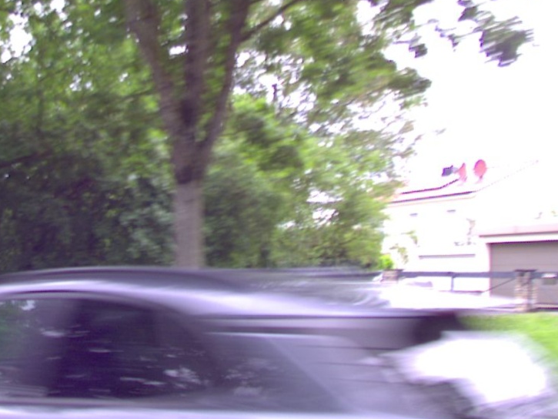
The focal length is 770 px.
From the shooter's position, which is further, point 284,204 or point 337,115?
point 337,115

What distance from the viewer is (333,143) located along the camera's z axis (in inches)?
602

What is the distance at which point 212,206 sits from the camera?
57.2ft

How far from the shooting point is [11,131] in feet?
44.7

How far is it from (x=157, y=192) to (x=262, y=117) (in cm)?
354

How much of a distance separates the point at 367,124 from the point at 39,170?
1108cm

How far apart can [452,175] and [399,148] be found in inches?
1145

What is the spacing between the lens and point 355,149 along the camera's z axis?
50.5 ft

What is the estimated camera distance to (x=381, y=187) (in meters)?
15.2

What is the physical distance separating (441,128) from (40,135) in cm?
1150

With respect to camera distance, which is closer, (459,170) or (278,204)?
(278,204)

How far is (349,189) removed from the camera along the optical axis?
52.5ft

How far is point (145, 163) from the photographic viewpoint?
12.4m

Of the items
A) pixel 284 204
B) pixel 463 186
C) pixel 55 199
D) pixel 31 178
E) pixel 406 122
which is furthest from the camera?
pixel 463 186

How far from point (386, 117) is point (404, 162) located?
3.41 m

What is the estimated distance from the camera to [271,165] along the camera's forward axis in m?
12.8

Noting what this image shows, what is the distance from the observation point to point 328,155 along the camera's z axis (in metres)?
15.1

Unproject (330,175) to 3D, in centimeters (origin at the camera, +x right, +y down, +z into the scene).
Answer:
(90, -61, 1472)

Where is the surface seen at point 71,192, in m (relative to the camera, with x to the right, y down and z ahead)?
(-4.60, -0.40, 16.66)

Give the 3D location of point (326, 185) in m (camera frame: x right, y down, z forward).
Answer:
(0.89, -0.45, 15.67)

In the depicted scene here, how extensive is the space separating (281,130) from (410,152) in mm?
9872

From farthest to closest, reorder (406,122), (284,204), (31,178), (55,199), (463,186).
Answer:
(463,186) → (406,122) → (284,204) → (31,178) → (55,199)

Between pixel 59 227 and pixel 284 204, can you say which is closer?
pixel 59 227
